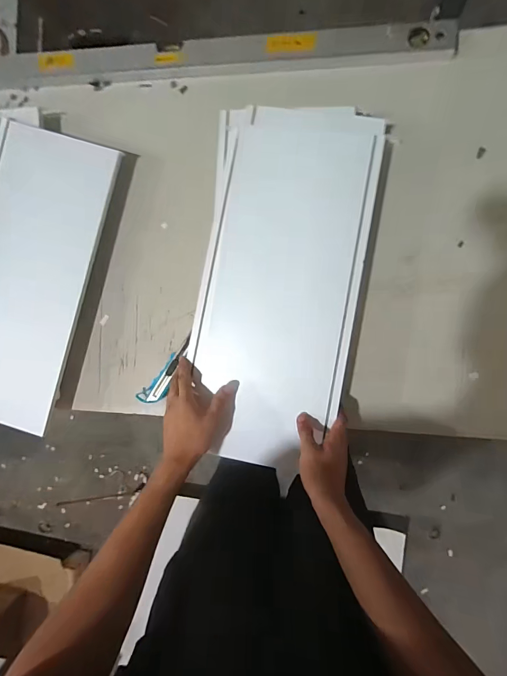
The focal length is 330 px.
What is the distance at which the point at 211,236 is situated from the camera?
0.560 m

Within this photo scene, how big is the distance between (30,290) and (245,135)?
565 millimetres

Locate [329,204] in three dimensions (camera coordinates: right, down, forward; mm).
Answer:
(126, -219, 536)

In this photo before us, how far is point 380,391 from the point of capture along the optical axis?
1.907 ft

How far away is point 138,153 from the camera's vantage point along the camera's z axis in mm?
633

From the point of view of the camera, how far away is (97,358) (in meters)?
0.662

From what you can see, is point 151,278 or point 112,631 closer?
point 112,631

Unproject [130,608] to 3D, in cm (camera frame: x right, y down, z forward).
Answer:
(-15.0, 33.1, 39.8)

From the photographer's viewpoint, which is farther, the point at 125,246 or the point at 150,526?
the point at 125,246

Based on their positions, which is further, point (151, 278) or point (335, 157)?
point (151, 278)

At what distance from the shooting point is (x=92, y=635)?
0.356 meters

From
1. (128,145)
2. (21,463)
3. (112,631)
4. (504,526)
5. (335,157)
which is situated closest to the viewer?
(112,631)

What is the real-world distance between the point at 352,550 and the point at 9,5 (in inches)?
61.41

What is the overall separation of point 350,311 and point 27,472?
177.6cm

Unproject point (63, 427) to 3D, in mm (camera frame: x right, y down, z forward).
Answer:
(-893, 422, 1534)

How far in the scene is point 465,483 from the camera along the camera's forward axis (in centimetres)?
148.9

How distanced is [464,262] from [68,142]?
30.95 inches

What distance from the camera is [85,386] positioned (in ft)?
2.179

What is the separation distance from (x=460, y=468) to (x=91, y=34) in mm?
2513

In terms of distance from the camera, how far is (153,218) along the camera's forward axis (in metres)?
0.635

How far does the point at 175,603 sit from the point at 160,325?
481mm

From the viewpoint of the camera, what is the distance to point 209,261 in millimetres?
564

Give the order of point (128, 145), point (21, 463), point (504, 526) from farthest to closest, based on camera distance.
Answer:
point (21, 463) → point (504, 526) → point (128, 145)
